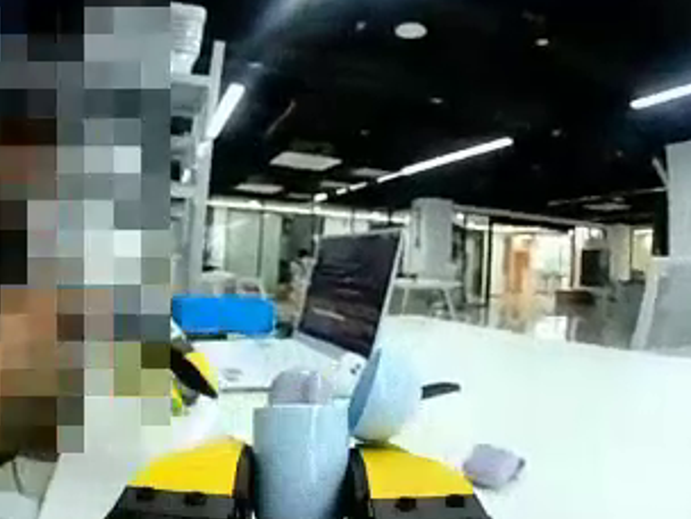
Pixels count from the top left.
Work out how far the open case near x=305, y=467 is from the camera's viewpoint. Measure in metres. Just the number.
0.10
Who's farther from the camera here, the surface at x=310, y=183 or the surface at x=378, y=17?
surface at x=310, y=183
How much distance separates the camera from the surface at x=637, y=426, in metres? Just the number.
0.52
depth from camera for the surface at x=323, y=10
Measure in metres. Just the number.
3.02
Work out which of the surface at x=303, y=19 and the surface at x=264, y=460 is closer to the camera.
surface at x=264, y=460
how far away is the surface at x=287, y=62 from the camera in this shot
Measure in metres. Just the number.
3.83
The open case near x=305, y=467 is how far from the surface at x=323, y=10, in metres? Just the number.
3.42
